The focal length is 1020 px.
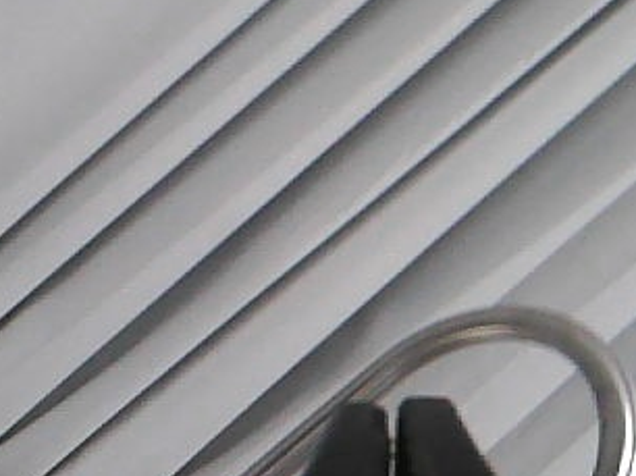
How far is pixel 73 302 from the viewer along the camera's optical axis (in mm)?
741

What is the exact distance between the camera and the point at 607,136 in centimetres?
79.4

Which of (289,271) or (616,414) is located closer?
(616,414)

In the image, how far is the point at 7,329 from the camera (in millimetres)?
737

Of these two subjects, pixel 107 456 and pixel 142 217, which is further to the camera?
pixel 107 456

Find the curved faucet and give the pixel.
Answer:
[585, 381]

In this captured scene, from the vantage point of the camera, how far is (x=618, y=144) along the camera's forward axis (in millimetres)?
798

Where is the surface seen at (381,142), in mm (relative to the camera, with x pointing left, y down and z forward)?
(-46, -70, 744)

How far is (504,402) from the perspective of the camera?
33.38 inches

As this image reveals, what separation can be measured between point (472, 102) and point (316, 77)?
0.119 metres

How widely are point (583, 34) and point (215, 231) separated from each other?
311 mm

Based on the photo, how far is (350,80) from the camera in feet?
2.358

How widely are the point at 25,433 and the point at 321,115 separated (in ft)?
1.043

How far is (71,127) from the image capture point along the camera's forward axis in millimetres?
694

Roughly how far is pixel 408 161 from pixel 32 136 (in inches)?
10.27

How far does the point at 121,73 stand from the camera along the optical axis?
690mm

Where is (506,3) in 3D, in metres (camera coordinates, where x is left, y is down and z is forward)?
(-0.136, -0.170, 0.731)

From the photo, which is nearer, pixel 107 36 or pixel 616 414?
pixel 616 414
